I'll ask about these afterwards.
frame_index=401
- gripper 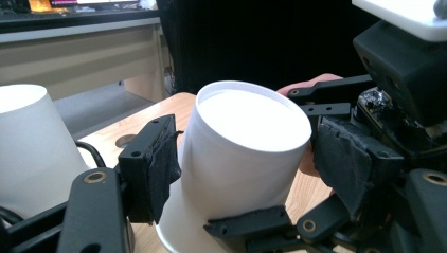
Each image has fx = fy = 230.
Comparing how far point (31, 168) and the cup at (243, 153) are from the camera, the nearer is the cup at (243, 153).
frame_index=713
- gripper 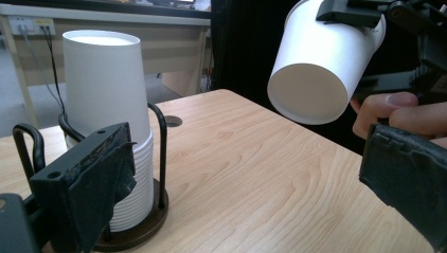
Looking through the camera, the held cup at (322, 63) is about 13.4 cm away.
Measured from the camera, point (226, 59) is 147.0 cm away.
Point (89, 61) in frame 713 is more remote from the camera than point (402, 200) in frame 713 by 8.7 cm.
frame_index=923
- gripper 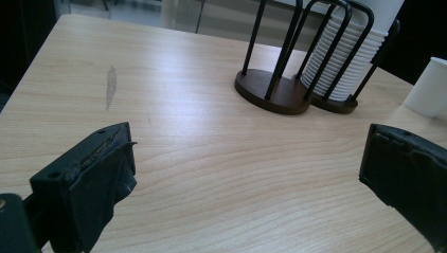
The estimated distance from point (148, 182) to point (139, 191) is 0.9 cm.
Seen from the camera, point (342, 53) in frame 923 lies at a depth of 29.8 cm.
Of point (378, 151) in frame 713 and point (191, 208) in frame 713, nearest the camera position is point (378, 151) in frame 713.
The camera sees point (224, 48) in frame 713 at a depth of 143.8 cm.
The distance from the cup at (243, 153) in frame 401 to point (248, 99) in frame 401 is 4.1 cm.
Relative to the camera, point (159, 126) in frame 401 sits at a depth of 8.8 cm.
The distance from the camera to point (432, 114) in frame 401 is 8.6 cm.
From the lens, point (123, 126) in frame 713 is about 8.4 cm away.
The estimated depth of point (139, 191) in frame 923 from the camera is 14.7 cm.
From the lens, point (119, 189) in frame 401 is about 6.2 cm away.
